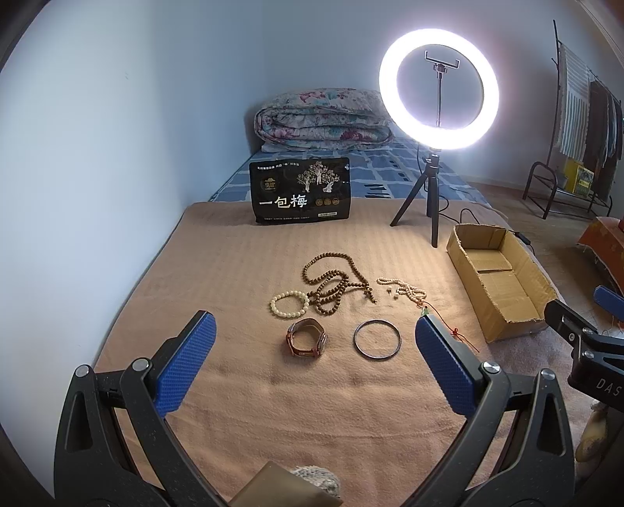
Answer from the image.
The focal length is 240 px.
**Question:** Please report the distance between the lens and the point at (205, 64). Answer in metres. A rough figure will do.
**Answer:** Somewhere near 0.62 metres.

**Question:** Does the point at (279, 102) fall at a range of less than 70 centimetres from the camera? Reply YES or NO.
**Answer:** NO

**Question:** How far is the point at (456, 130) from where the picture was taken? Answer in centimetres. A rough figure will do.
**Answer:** It's about 39 centimetres away.

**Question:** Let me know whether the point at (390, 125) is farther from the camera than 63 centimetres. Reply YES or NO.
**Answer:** YES

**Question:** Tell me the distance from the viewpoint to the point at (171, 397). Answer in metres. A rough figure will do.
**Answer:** 0.06 metres, roughly.

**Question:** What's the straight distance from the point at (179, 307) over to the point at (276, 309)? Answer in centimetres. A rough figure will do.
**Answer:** Around 19 centimetres, point to point.

